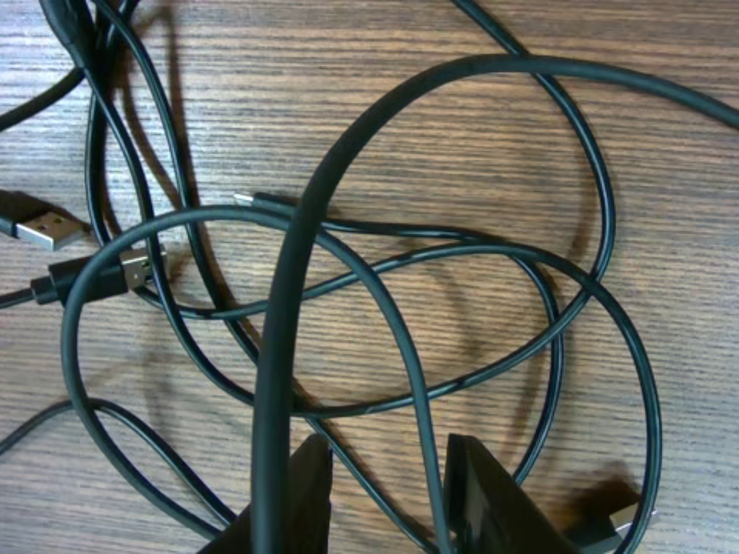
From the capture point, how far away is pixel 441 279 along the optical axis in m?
0.14

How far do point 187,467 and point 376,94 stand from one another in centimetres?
12.9

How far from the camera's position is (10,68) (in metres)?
0.15

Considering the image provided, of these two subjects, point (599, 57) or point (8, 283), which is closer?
point (599, 57)

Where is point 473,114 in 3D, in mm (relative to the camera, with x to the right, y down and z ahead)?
(29, -45, 135)

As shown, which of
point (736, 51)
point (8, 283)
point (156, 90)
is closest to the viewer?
point (736, 51)

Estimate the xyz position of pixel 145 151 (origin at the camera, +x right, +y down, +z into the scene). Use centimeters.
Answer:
(-6.7, -3.8, 15.2)

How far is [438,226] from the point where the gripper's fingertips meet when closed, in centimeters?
6.9

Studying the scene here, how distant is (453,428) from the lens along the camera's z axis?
0.15m

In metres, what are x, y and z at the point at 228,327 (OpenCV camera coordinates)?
(-0.043, 0.015, 0.155)

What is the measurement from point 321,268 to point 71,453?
112 mm

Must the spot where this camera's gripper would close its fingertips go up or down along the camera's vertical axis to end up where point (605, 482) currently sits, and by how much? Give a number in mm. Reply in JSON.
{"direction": "down", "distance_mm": 28}

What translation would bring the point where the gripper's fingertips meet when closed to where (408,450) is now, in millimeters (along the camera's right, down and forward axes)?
(8, 20, 62)

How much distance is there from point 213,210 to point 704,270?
0.442ft

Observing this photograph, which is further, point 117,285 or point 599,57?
point 117,285

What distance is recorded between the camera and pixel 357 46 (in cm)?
13.7

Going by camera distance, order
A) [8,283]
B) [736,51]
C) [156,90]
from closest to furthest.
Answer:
[736,51], [156,90], [8,283]

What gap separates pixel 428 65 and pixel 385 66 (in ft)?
0.04

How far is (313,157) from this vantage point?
0.474ft

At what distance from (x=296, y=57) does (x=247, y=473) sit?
13.0cm

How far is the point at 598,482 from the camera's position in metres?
0.15

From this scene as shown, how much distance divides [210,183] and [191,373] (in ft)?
0.20

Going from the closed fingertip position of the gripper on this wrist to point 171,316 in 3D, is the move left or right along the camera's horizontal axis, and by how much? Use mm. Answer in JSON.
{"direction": "left", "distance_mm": 64}

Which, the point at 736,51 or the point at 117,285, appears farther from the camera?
the point at 117,285

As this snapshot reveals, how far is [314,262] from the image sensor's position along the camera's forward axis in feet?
0.49

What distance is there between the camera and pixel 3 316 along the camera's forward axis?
17.1cm

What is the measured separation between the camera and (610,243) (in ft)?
0.43
